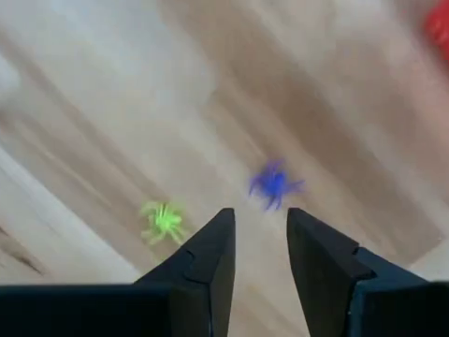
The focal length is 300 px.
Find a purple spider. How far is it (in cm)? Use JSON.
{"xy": [273, 183], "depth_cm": 19.1}
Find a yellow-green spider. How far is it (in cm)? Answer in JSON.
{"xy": [161, 222], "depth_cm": 19.8}
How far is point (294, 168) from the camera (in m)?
0.189
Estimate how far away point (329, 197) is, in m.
0.192
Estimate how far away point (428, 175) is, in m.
0.188
